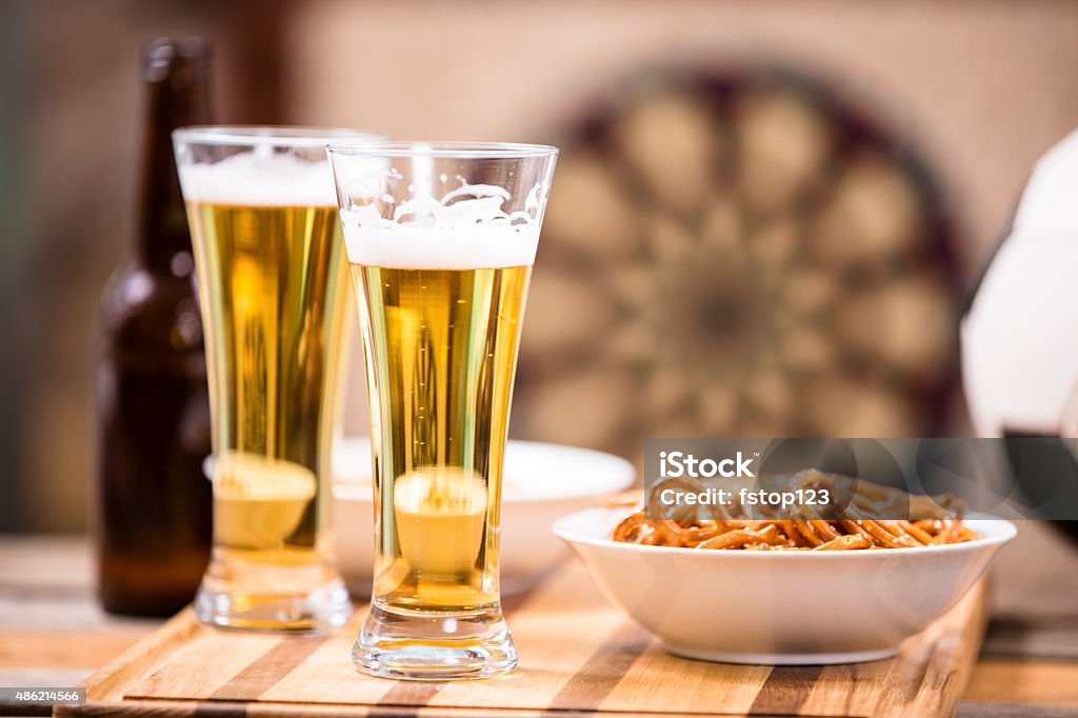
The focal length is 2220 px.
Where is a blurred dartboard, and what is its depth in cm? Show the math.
Pixel: (736, 273)
Opposite edges: (536, 279), (953, 260)
Size in the image = sqrt((953 - 536)^2 + (279 - 260)^2) = 417 px
True size ≈ 36.6 cm
Depth = focal length * true size / size in the image = 2220 * 36.6 / 417 = 194.8 cm
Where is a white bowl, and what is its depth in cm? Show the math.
Pixel: (779, 593)
Opposite edges: (595, 580), (960, 596)
Size in the image = sqrt((960 - 595)^2 + (596 - 580)^2) = 365 px
True size ≈ 13.6 cm
Depth = focal length * true size / size in the image = 2220 * 13.6 / 365 = 82.7 cm
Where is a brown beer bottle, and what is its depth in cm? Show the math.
Pixel: (155, 371)
Opposite edges: (142, 613), (168, 43)
Size in the image = sqrt((168 - 142)^2 + (613 - 43)^2) = 571 px
True size ≈ 25.5 cm
Depth = focal length * true size / size in the image = 2220 * 25.5 / 571 = 99.1 cm
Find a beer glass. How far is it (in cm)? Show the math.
Pixel: (437, 384)
Opposite edges: (433, 677), (441, 146)
Size in the image = sqrt((441 - 433)^2 + (677 - 146)^2) = 531 px
True size ≈ 19.1 cm
Depth = focal length * true size / size in the image = 2220 * 19.1 / 531 = 79.9 cm
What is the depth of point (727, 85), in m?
1.951
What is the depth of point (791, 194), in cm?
193.4
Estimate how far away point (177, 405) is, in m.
0.992
